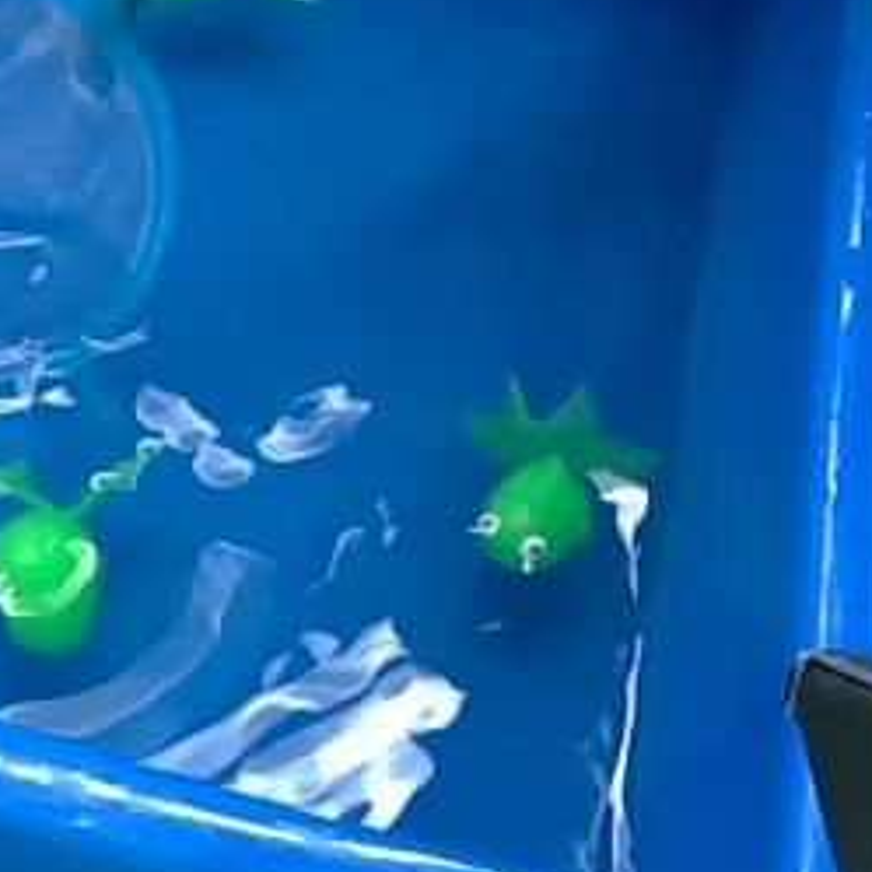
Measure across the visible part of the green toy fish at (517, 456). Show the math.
True size: about 2.9 cm
Edges: (475, 418), (595, 526)
Size in pixels = sqrt((595 - 475)^2 + (526 - 418)^2) = 161 px
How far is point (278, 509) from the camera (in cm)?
23.0
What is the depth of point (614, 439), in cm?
25.2
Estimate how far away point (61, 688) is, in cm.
21.0
